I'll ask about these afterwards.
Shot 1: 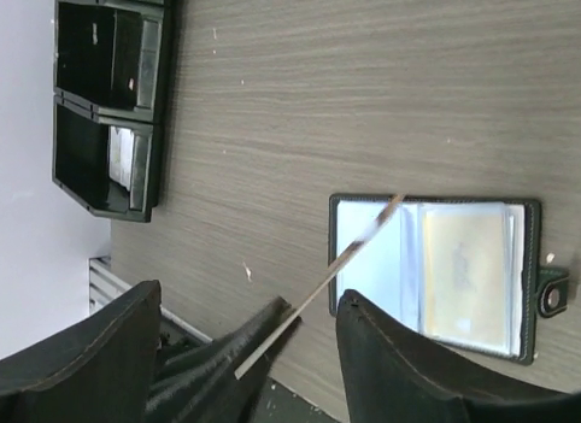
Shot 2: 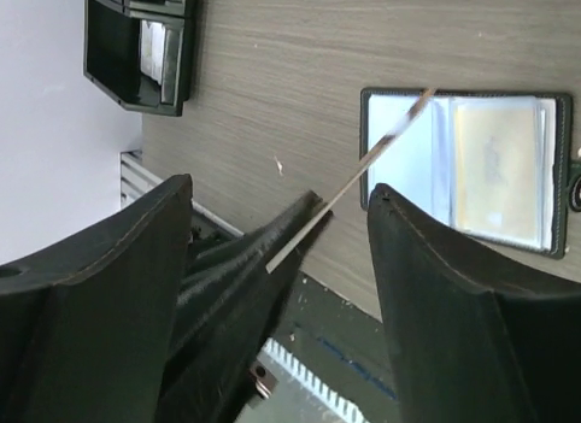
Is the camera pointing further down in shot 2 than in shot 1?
Yes
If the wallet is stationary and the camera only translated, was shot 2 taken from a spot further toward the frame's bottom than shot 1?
Yes
